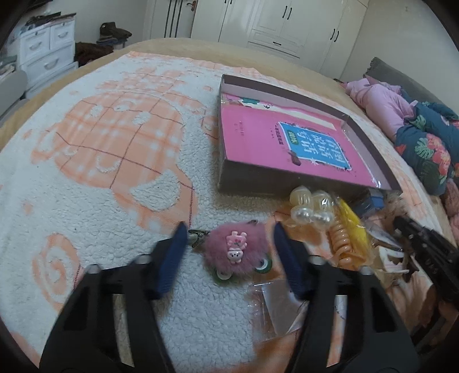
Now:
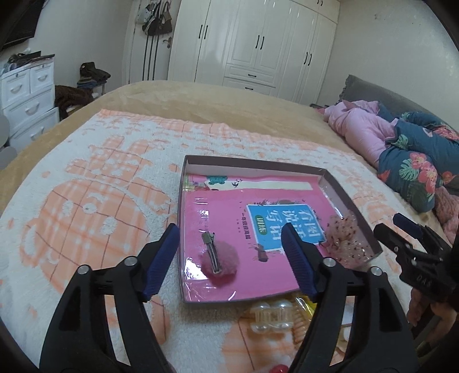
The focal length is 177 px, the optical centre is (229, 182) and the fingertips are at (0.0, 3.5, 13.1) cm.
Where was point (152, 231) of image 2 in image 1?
[187, 124]
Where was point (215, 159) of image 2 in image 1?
[249, 82]
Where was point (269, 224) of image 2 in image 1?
[300, 138]
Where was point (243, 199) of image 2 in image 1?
[274, 118]
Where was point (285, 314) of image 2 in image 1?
[326, 203]
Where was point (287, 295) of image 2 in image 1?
[324, 189]
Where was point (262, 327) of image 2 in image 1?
[303, 214]
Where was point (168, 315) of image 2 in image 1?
[197, 197]
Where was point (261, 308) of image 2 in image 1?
[303, 191]
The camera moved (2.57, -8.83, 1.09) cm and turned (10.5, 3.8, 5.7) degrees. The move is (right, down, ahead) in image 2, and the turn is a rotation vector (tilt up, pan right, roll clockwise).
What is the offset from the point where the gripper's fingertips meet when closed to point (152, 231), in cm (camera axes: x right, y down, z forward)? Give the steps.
Match in image 1: (187, 124)
Lens distortion: too large to triangulate
Depth ≈ 20.1 cm
Right of the camera ≈ -9.6 cm
Down from the camera ≈ 6.0 cm
Offset = (right, down, depth) - fingertips = (-9.6, 6.0, 20.1) - (0.0, 3.5, 13.1) = (-9.6, 2.5, 7.0) cm
Between the fingers? no
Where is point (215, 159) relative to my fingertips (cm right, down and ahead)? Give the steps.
Match in image 1: (249, 82)
Lens distortion: too large to triangulate
Depth ≈ 30.0 cm
Right of the camera = (x - centre x) * depth / focal length = (215 - 229) * 30.0 / 177 = -2.4 cm
Down from the camera = (y - centre y) * depth / focal length = (159 - 182) * 30.0 / 177 = -3.9 cm
Offset = (right, down, depth) - fingertips = (-2.4, -3.9, 30.0) - (0.0, 3.5, 13.1) = (-2.4, -7.4, 16.9) cm
Between the fingers? no
